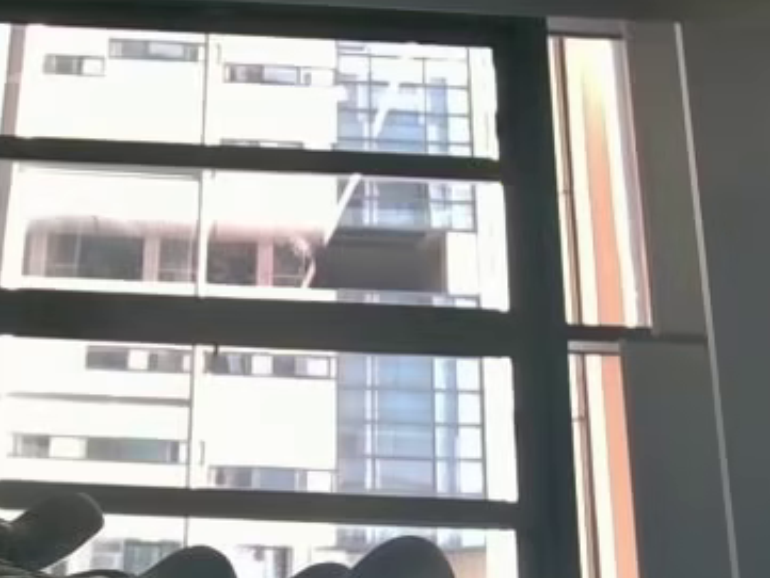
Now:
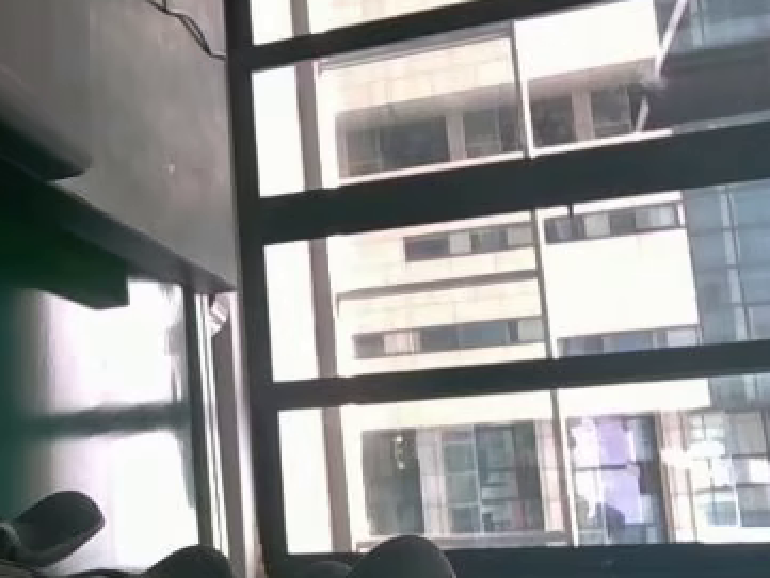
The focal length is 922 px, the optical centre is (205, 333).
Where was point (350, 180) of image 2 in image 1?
[32, 283]
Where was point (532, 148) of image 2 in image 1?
[203, 287]
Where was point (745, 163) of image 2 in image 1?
[371, 336]
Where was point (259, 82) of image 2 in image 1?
out of view
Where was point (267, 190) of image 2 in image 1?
out of view
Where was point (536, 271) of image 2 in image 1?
[187, 401]
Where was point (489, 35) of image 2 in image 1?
[182, 176]
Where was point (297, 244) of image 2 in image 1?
out of view
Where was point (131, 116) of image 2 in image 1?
out of view
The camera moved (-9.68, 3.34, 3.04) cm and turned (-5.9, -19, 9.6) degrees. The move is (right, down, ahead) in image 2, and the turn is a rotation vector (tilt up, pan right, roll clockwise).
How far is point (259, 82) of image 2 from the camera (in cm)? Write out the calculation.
Match in image 1: out of view, so can't triangulate
Depth ≈ 333.0 cm
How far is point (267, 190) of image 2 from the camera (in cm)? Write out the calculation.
Match in image 1: out of view, so can't triangulate
Depth ≈ 326.4 cm
